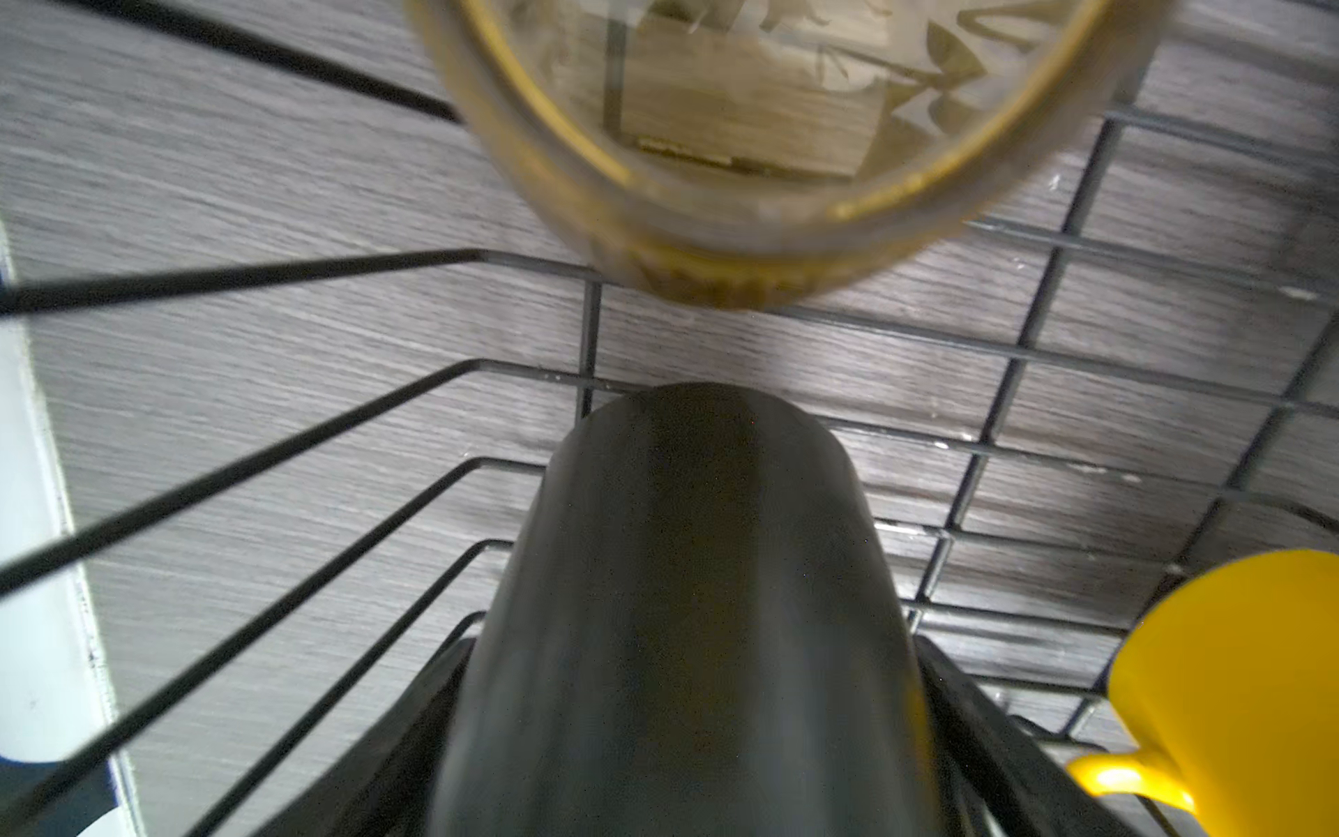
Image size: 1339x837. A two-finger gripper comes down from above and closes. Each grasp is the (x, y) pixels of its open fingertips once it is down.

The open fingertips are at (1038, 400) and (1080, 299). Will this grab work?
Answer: No

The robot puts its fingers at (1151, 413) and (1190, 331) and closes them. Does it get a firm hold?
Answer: Yes

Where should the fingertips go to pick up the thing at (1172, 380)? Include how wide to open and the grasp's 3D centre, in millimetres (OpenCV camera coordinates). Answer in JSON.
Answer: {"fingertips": [[1119, 418], [1172, 322]], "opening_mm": 27, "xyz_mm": [130, -8, 131]}

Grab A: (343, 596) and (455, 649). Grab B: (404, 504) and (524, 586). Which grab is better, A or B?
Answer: A

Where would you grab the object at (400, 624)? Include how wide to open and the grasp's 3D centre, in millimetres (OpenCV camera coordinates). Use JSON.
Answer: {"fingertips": [[382, 589], [450, 619]], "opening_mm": 24, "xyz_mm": [-90, 64, 157]}

